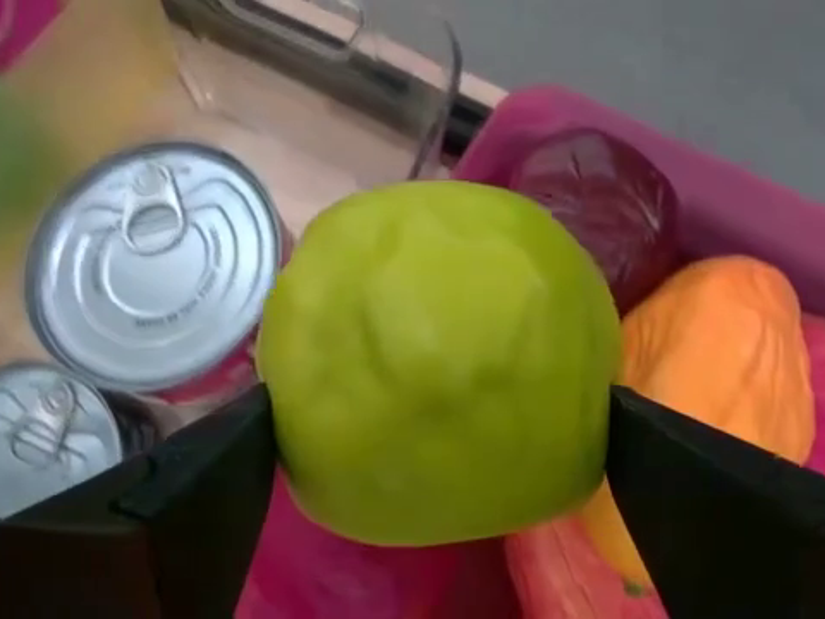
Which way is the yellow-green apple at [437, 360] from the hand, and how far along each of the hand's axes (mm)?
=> 3 mm to the left / 20 mm up / 20 mm back
